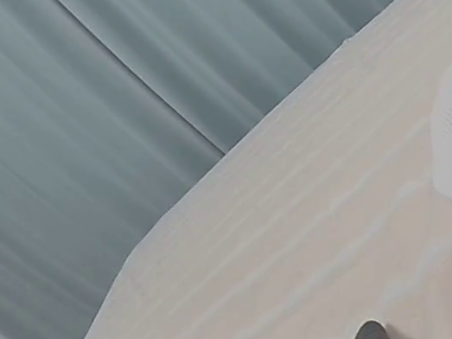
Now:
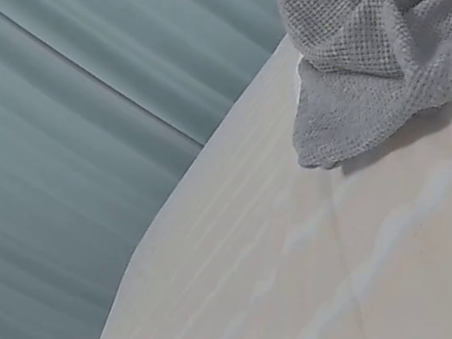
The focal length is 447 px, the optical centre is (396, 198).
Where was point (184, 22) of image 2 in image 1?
[224, 16]
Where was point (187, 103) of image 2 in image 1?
[211, 102]
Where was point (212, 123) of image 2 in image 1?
[239, 126]
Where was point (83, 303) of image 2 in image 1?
[67, 291]
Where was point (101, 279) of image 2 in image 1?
[90, 270]
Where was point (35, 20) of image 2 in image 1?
out of view
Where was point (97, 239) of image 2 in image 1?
[92, 229]
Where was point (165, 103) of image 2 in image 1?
[189, 98]
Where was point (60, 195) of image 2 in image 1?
[61, 176]
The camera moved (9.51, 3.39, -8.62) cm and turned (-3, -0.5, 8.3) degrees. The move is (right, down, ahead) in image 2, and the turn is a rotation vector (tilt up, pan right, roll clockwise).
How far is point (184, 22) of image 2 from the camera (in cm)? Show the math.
Same point in image 1: (224, 16)
Lens distortion: too large to triangulate
Depth ≈ 129.0 cm
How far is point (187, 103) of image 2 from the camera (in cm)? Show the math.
Same point in image 1: (211, 102)
Lens distortion: too large to triangulate
Depth ≈ 142.0 cm
